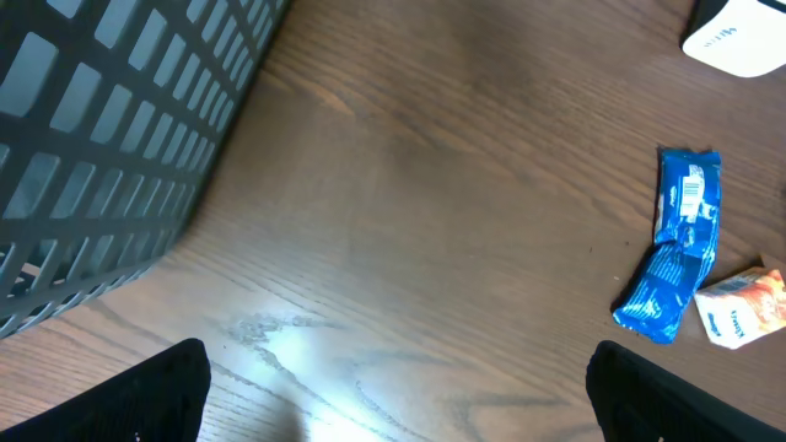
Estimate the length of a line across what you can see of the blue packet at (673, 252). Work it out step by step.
Physical span ≈ 18.8 cm
Edge pixels: (649, 337), (703, 153)
Span in the image = sqrt((703 - 649)^2 + (337 - 153)^2) = 192 px
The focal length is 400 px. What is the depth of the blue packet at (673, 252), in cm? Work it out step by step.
Depth = focal length * physical span / span in the image = 400 * 18.8 / 192 = 39.2 cm
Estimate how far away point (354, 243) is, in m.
0.364
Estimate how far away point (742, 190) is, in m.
0.402
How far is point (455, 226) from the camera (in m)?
0.373
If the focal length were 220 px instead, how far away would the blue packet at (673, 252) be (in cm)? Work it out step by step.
Depth = focal length * physical span / span in the image = 220 * 18.8 / 192 = 21.5 cm
